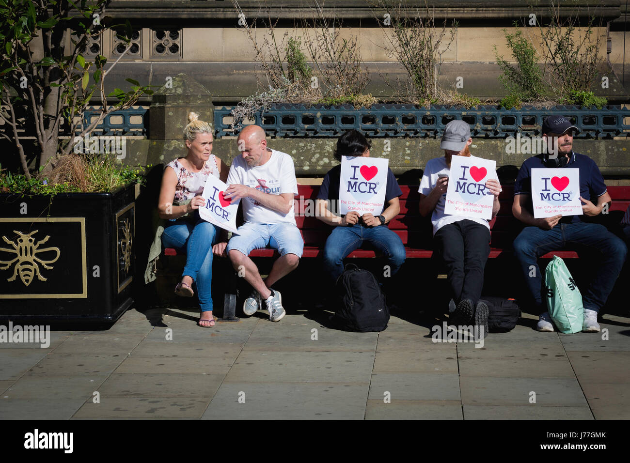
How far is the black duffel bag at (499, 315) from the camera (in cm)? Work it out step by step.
Edges: (482, 297), (514, 327)
True span: about 34.2 cm
Apparent span = sqrt((514 - 482)^2 + (327 - 297)^2) = 44 px
Focal length: about 850 px
Distance = focal length * true span / apparent span = 850 * 34.2 / 44 = 660.7 cm
